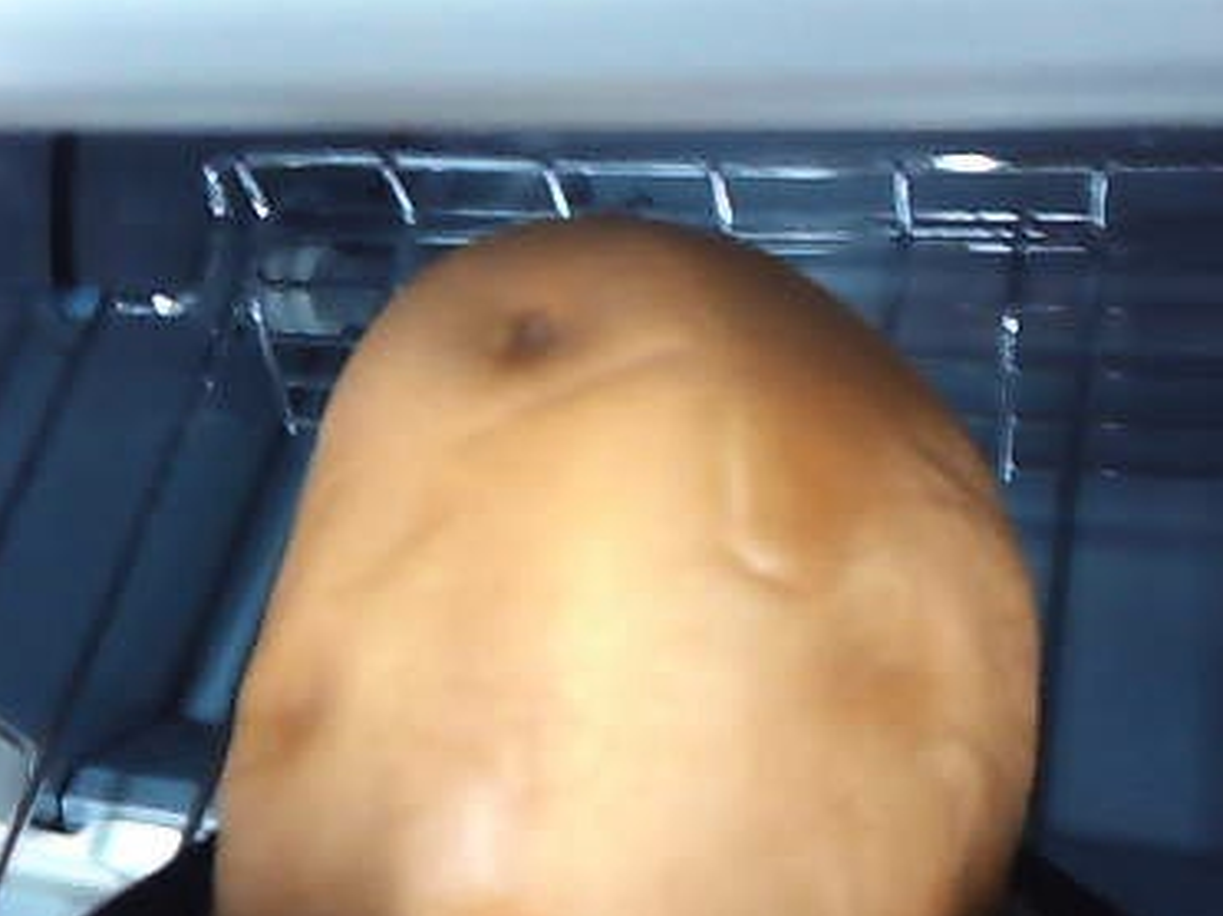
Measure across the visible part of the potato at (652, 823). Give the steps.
Actual size ≈ 5.1 cm
Edge pixels: (235, 727), (994, 902)
Size in the image = √((994 - 235)² + (902 - 727)²) = 779 px
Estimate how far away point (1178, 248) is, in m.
0.21
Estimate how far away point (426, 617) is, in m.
0.09
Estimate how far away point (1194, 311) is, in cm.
20.9
